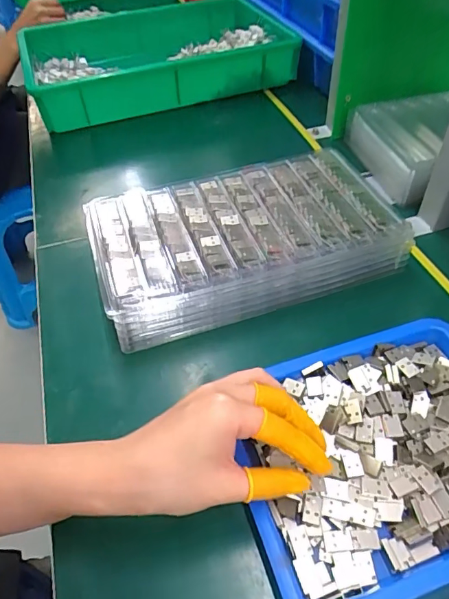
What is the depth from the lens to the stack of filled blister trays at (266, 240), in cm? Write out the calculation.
Opposite edges: (102, 306), (406, 221)
Physical size parallel to the image plane ~ 32.7 cm
Size in pixels = sqrt((406 - 102)**2 + (306 - 221)**2) = 316 px
Focal length ~ 450 px
Distance = focal length * physical size / size in pixels = 450 * 32.7 / 316 = 46.6 cm
